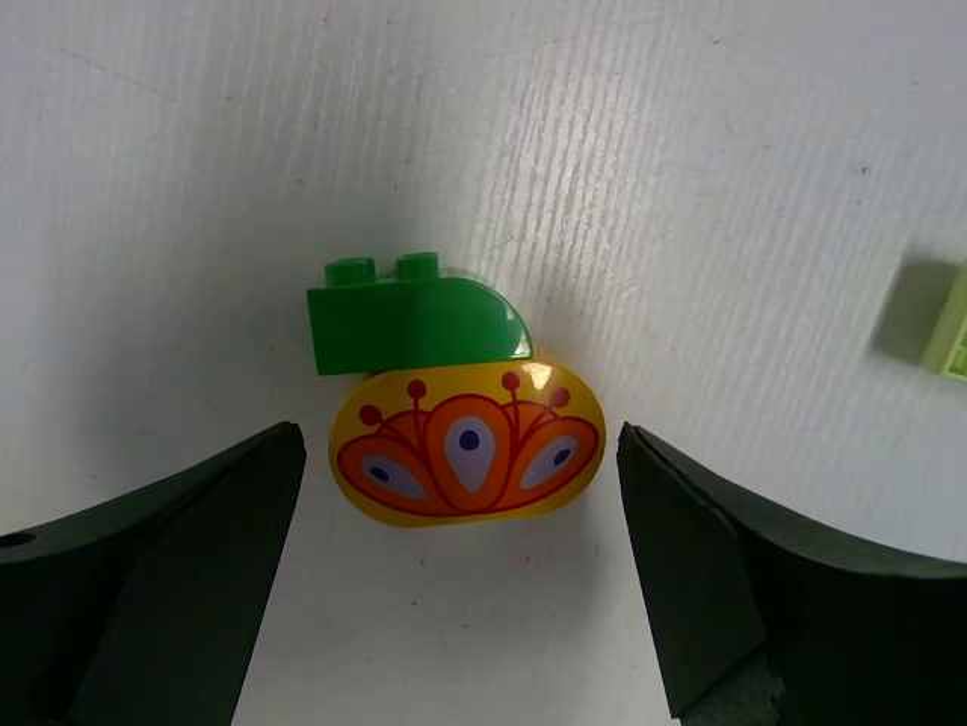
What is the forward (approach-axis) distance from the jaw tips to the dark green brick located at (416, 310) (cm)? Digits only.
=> 1.0
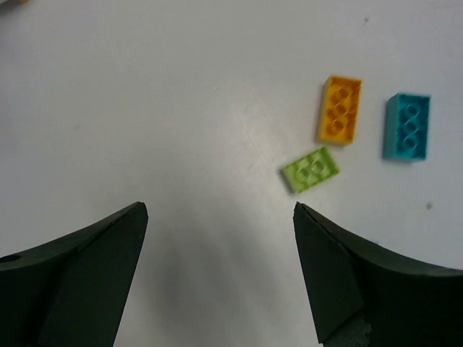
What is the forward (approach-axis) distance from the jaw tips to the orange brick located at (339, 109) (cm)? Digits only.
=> 14.5
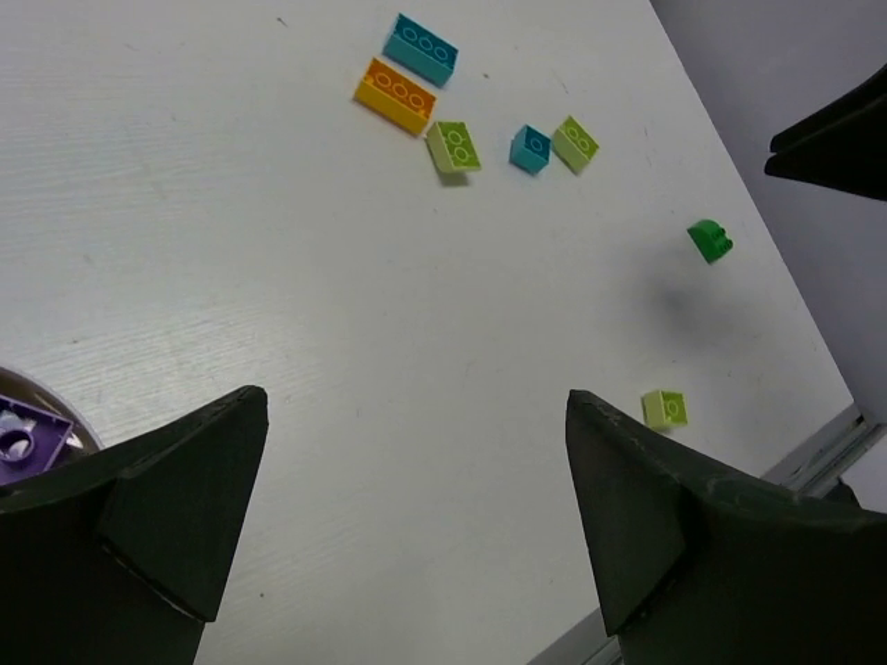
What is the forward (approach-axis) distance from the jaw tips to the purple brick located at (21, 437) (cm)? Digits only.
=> 2.2
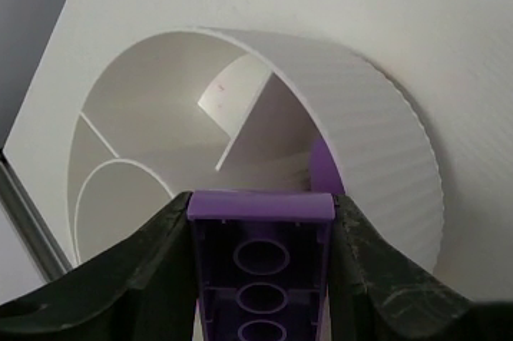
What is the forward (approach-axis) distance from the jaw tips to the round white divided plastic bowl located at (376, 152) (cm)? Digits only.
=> 3.4
